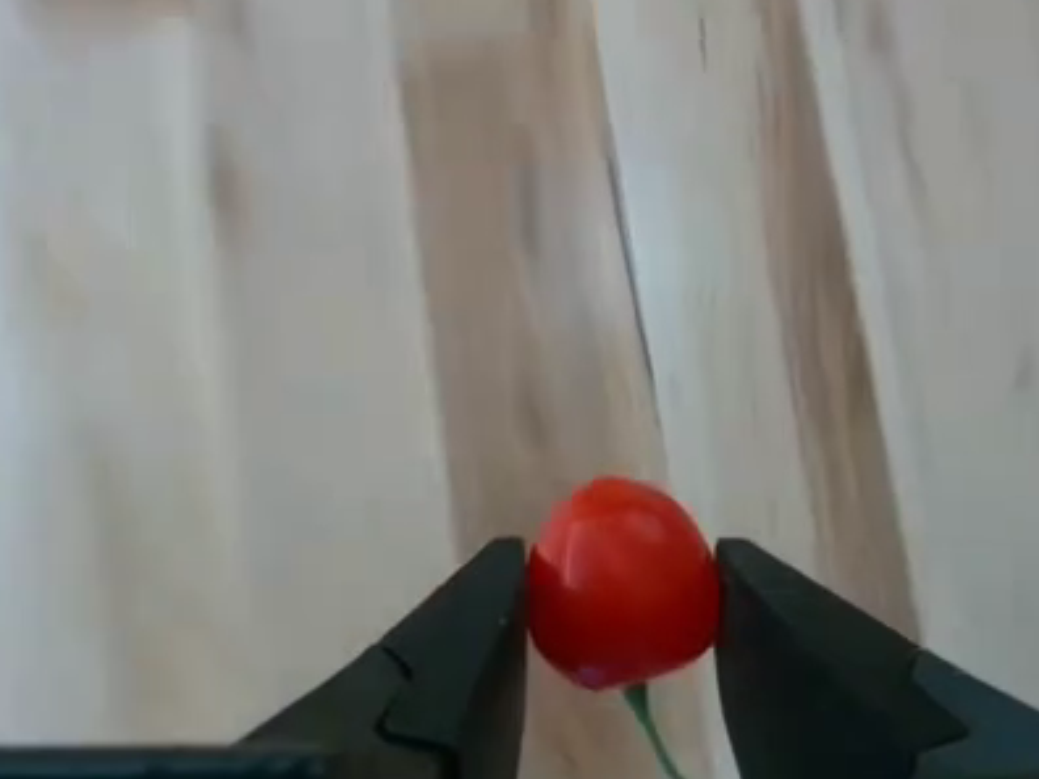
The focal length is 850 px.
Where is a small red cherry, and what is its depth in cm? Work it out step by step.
Location: (623, 580)
Edge pixels: (585, 486), (649, 678)
Size in the image = √((649 − 585)² + (678 − 486)²) = 202 px
Real size ≈ 2.4 cm
Depth = focal length × real size / size in the image = 850 × 2.4 / 202 = 10.1 cm
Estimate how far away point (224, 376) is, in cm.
16.8
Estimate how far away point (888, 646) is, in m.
0.08
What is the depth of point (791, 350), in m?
0.17
